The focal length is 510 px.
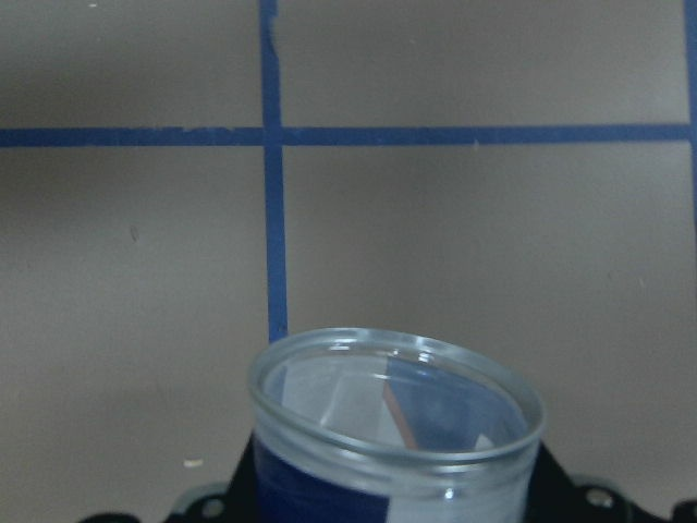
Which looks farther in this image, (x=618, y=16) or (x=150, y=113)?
(x=618, y=16)

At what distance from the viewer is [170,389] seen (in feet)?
0.82

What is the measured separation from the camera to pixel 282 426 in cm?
13.5

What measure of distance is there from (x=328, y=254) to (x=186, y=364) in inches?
3.51

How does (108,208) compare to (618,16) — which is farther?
(618,16)

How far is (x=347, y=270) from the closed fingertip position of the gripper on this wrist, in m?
0.11

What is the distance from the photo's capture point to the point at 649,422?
27.3cm

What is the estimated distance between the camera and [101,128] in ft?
0.82

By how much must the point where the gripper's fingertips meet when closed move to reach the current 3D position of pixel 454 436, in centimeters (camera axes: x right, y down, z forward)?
(2.8, 0.9, 3.4)

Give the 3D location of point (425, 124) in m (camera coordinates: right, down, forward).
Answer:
(0.039, -0.072, 0.264)

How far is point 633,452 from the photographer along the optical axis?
27.2cm

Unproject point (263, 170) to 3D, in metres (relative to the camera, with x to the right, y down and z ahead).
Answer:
(-0.044, -0.047, 0.256)

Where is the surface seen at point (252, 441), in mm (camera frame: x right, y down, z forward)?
(-27, 50, 141)

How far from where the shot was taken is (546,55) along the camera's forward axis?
270 mm

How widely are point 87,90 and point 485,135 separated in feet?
0.66

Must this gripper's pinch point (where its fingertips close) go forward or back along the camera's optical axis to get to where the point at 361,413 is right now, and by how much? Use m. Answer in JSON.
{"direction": "forward", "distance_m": 0.038}

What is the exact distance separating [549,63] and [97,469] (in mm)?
311

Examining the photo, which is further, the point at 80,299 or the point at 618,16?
the point at 618,16

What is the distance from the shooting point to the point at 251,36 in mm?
256

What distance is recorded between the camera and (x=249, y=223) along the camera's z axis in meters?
0.26

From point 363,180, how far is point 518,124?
3.50 inches

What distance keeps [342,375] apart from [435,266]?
0.287ft

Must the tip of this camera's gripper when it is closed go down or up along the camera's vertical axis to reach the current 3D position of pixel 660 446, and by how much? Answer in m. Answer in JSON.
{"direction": "down", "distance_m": 0.042}

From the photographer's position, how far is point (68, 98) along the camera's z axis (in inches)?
9.76

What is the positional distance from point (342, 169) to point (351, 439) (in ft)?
0.53
